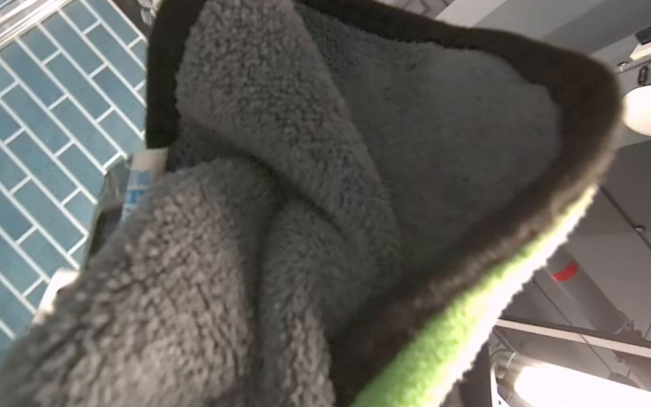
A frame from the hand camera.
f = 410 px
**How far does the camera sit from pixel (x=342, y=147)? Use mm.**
71

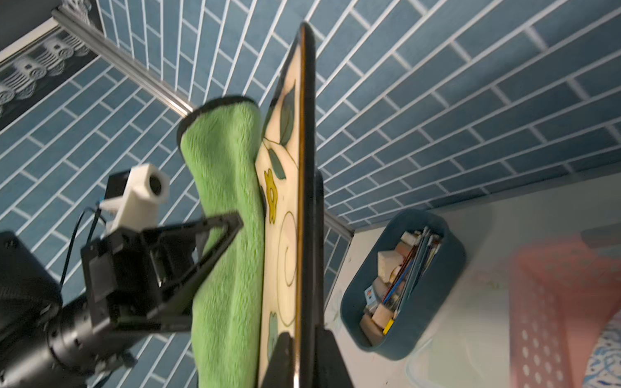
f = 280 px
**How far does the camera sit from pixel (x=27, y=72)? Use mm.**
581

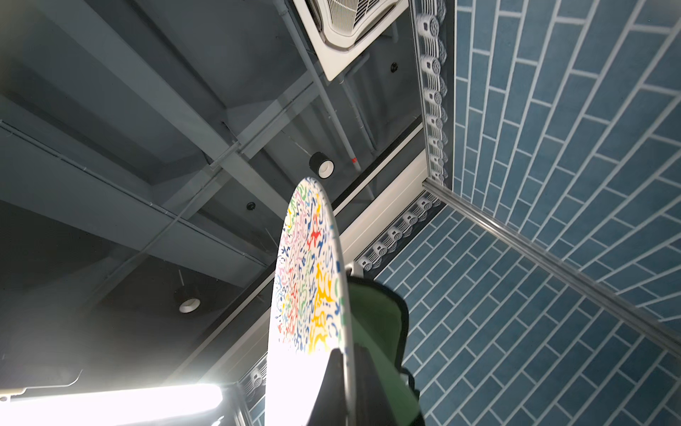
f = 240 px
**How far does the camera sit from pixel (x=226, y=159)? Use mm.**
1622

